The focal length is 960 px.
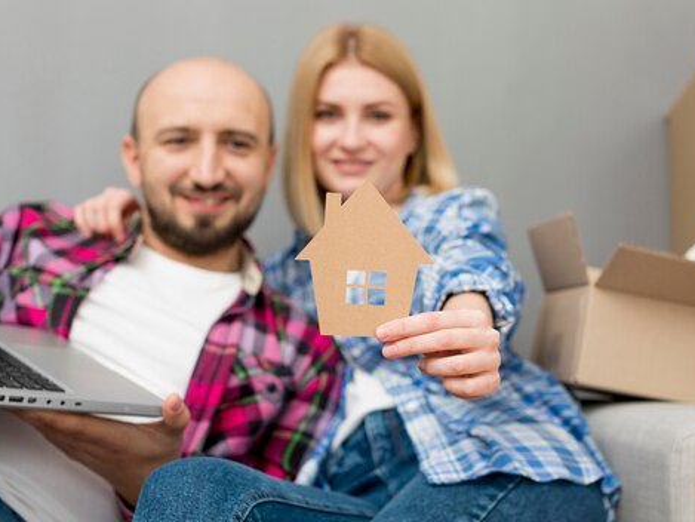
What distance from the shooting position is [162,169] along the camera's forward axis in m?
1.44

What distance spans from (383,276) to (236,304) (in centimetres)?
24

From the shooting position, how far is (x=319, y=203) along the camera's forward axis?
1.60m

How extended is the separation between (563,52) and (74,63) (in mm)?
958

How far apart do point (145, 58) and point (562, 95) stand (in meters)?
0.82

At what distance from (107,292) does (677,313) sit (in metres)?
0.81

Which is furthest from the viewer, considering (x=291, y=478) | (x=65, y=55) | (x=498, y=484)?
(x=65, y=55)

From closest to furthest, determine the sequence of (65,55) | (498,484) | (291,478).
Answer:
(498,484), (291,478), (65,55)

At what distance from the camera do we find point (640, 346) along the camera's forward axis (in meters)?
1.35

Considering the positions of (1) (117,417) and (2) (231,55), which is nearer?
(1) (117,417)

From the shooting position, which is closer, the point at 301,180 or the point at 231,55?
the point at 301,180

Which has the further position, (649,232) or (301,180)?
(649,232)

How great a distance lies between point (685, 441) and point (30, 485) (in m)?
0.79

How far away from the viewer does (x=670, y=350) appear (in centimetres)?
134

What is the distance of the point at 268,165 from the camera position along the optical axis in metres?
1.54

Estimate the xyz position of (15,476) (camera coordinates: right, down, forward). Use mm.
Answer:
(-410, 266, 1188)

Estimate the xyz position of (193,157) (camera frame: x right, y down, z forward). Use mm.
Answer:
(-231, -154, 1441)

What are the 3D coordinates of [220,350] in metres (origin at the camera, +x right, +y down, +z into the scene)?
(-0.18, 0.13, 1.37)

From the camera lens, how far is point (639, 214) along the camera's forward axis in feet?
6.24

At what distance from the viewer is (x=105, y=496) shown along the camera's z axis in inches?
49.3

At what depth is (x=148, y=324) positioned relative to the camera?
1.38 m

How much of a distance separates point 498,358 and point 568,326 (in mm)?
490

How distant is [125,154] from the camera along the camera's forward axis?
155 centimetres
